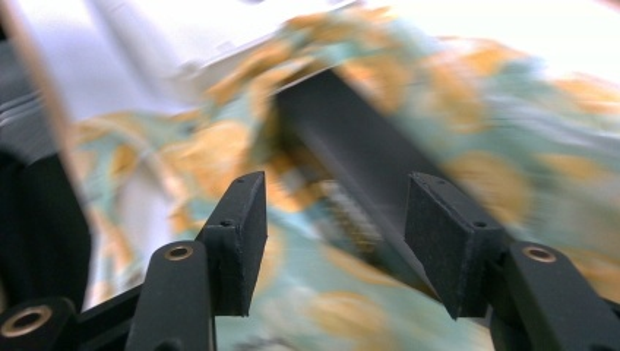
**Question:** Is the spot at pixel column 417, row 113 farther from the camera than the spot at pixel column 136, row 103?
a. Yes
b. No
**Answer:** b

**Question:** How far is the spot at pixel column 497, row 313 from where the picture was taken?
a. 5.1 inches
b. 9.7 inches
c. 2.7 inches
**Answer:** c

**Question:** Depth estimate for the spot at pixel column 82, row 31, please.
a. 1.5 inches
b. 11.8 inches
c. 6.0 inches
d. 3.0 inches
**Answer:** b

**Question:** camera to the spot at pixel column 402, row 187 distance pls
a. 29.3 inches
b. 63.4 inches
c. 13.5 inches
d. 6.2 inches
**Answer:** d

